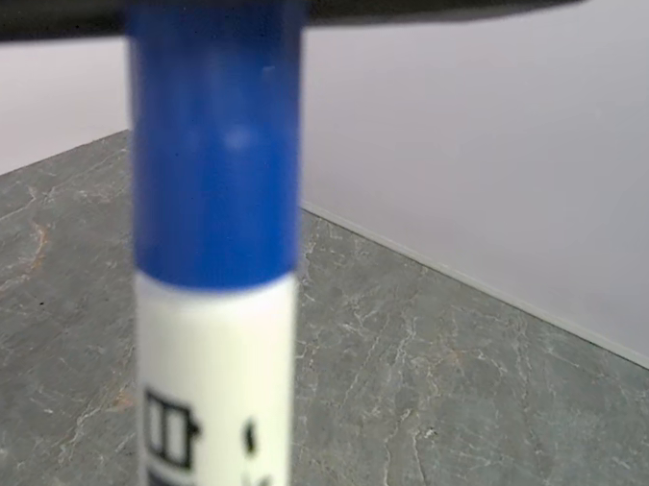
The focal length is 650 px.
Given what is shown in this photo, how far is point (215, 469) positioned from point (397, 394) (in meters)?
0.44

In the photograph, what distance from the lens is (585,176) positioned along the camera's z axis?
611 mm

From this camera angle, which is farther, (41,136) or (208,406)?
(41,136)

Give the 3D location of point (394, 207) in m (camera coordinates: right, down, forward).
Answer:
(0.065, -0.035, 0.700)

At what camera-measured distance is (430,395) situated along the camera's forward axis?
1.594 ft

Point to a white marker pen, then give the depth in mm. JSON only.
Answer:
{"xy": [215, 436], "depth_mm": 51}

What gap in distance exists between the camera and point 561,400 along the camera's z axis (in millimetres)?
512

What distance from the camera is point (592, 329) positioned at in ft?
2.14

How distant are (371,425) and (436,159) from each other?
0.29 meters

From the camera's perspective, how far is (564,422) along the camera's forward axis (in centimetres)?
49.4

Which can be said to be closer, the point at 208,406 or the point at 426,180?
the point at 208,406

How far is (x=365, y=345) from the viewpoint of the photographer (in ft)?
1.69

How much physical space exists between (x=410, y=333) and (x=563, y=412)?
11.2cm

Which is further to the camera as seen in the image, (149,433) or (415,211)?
(415,211)

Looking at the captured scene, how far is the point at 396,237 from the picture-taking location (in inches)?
27.90

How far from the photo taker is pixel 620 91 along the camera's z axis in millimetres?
577

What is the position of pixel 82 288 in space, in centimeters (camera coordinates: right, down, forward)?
(-19.5, 3.4, 49.6)

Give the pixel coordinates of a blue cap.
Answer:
[213,138]

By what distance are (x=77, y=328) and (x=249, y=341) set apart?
45.0cm
